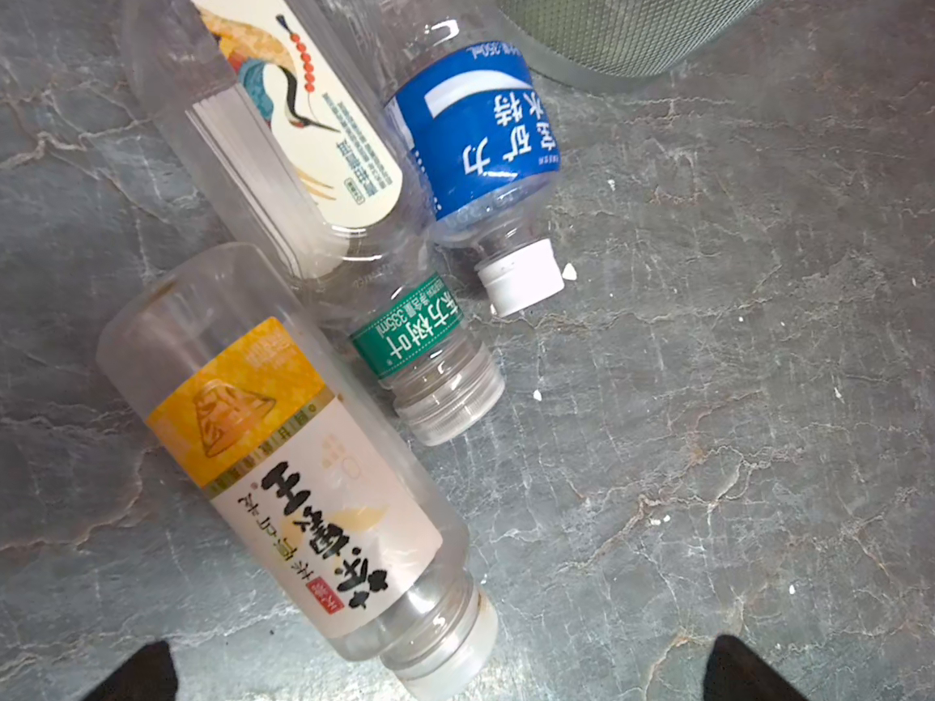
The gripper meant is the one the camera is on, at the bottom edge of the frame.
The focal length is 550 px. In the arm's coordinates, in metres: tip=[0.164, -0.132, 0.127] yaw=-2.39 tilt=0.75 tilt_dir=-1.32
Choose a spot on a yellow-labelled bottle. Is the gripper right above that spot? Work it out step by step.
Yellow-labelled bottle: at (290, 482)
Where the gripper would land: (334, 589)
Gap right in the picture ≈ -0.014 m
Gap up in the picture ≈ 0.029 m
Picture right, in the arm's axes = (cos(yaw), sin(yaw)) = (cos(-2.39), sin(-2.39)) = (-0.731, -0.683)
Picture up, in the arm's axes = (-sin(yaw), cos(yaw)) = (0.683, -0.731)
Move = gap right × picture right + gap up × picture up = -0.014 × (-0.731, -0.683) + 0.029 × (0.683, -0.731) = (0.030, -0.012) m
Goal = tip + move = (0.164, -0.132) + (0.030, -0.012) = (0.194, -0.144) m
Distance to move = √(0.030² + (-0.012)²) = 0.032 m
Lined up (within 0.02 m)? 0.032 ≥ 0.02, so no
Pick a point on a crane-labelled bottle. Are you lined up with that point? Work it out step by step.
Crane-labelled bottle: at (290, 129)
Where the gripper would land: (334, 589)
Gap right in the picture ≈ -0.019 m
Gap up in the picture ≈ 0.126 m
Picture right, in the arm's axes = (cos(yaw), sin(yaw)) = (cos(-2.39), sin(-2.39)) = (-0.731, -0.683)
Picture up, in the arm's axes = (-sin(yaw), cos(yaw)) = (0.683, -0.731)
Move = gap right × picture right + gap up × picture up = -0.019 × (-0.731, -0.683) + 0.126 × (0.683, -0.731) = (0.100, -0.079) m
Goal = tip + move = (0.164, -0.132) + (0.100, -0.079) = (0.264, -0.211) m
Distance to move = √(0.100² + (-0.079)²) = 0.127 m
Lined up (within 0.02 m)? 0.127 ≥ 0.02, so no
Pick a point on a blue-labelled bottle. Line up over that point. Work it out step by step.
Blue-labelled bottle: at (468, 129)
Where the gripper would land: (334, 589)
Gap right in the picture ≈ 0.043 m
Gap up in the picture ≈ 0.142 m
Picture right, in the arm's axes = (cos(yaw), sin(yaw)) = (cos(-2.39), sin(-2.39)) = (-0.731, -0.683)
Picture up, in the arm's axes = (-sin(yaw), cos(yaw)) = (0.683, -0.731)
Move = gap right × picture right + gap up × picture up = 0.043 × (-0.731, -0.683) + 0.142 × (0.683, -0.731) = (0.066, -0.133) m
Goal = tip + move = (0.164, -0.132) + (0.066, -0.133) = (0.230, -0.265) m
Distance to move = √(0.066² + (-0.133)²) = 0.148 m
Lined up before moving (within 0.02 m)? 0.148 ≥ 0.02, so no
